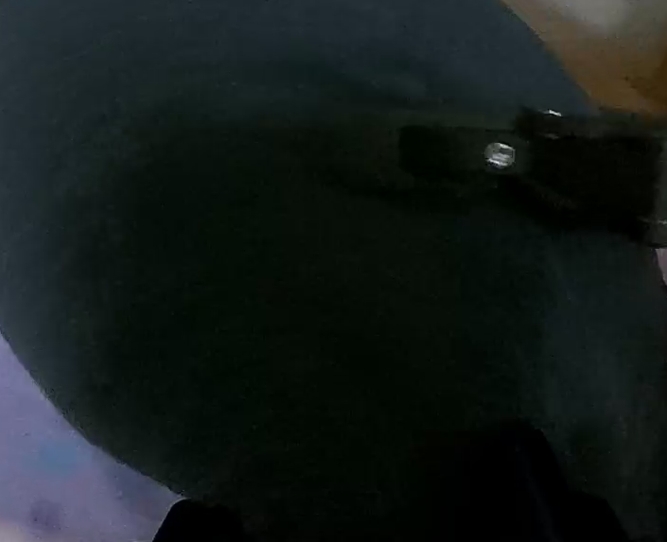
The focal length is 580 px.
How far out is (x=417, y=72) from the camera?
0.121m

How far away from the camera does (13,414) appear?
170 millimetres

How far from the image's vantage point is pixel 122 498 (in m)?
0.168

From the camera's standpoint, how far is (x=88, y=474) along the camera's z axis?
16.9 centimetres

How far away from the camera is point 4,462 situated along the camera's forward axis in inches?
6.28

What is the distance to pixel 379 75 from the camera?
0.119 meters
